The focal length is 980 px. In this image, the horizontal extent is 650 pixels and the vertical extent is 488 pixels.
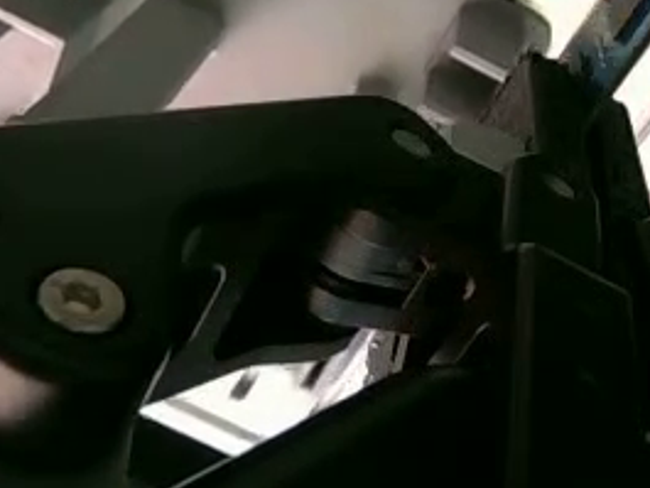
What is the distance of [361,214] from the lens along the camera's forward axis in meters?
0.11

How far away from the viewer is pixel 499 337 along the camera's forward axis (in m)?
0.09

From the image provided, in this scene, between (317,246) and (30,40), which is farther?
(30,40)

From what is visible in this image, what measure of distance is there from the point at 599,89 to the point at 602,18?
0.01m

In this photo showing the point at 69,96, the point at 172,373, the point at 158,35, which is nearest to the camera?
the point at 172,373

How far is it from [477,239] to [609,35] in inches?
2.24

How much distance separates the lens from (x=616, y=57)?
0.15m

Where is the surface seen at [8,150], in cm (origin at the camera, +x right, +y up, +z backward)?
(-2.8, 0.8, -9.1)

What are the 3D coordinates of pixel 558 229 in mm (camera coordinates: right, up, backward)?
(27, 2, -111)

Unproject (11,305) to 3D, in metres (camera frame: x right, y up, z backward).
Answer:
(-0.023, -0.004, -0.078)

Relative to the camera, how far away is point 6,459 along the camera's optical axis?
0.260 feet

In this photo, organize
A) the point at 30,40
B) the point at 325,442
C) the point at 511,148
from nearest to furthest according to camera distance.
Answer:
1. the point at 325,442
2. the point at 511,148
3. the point at 30,40

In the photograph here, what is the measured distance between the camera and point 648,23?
14.3cm

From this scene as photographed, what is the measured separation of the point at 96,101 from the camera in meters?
0.32

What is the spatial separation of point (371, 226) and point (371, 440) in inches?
1.35

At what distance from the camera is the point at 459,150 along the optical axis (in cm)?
12.9

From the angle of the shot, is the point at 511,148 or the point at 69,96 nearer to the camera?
the point at 511,148

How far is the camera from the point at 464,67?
0.37 meters

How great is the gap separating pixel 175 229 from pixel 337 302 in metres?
0.03

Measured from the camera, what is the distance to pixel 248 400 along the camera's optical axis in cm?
51.7

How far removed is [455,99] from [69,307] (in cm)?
29.5

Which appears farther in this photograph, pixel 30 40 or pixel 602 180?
pixel 30 40

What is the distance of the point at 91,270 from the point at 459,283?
46mm
